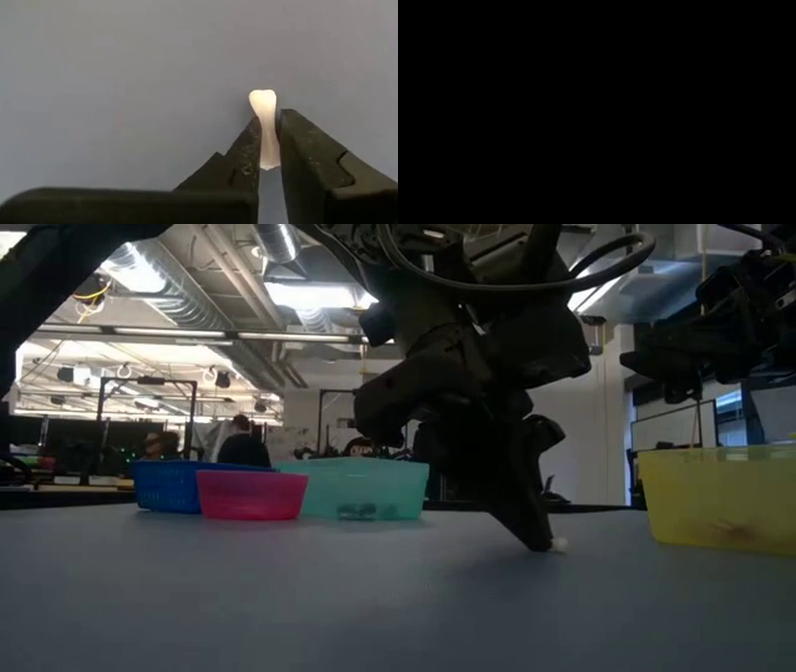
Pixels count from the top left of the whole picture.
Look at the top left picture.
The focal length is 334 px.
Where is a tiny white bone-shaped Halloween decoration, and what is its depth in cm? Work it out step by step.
Location: (263, 102)
Endpoints: (261, 89), (266, 170)
Size in pixels = √((266 − 261)² + (170 − 89)²) = 81 px
True size ≈ 2.5 cm
Distance = focal length × true size / size in pixels = 334 × 2.5 / 81 = 10.3 cm
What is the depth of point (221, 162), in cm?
7.0
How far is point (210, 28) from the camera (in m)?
0.112
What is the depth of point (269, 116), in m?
0.103
